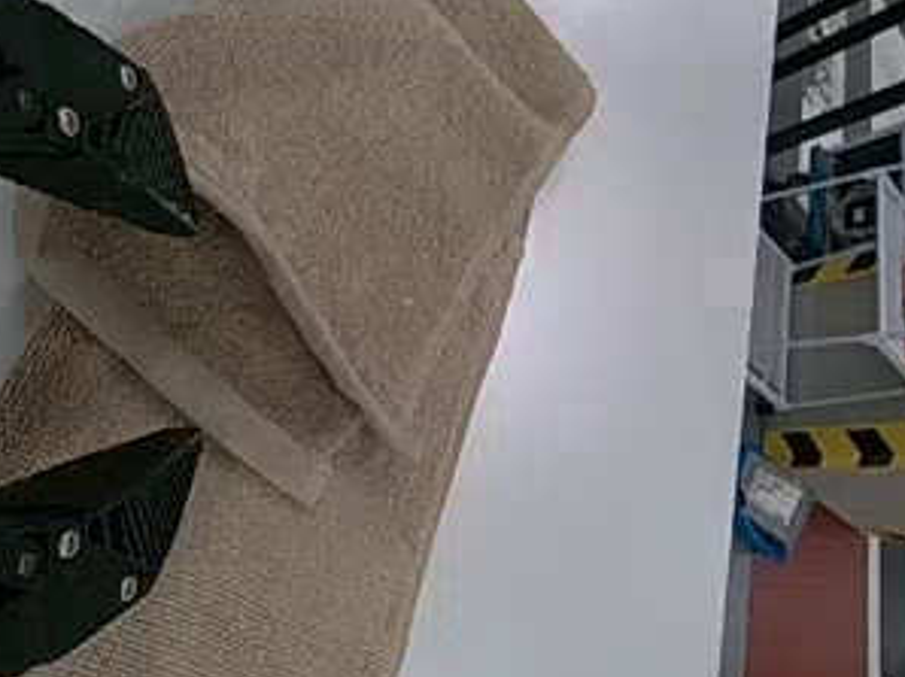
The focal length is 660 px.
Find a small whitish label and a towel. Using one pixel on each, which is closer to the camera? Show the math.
Small whitish label: at (772, 493), depth ~ 189.1 cm
Towel: at (378, 92), depth ~ 27.2 cm
Depths: 27.2 < 189.1
Closer: towel
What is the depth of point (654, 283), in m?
0.417
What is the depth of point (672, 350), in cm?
41.7
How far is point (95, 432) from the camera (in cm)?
20.2
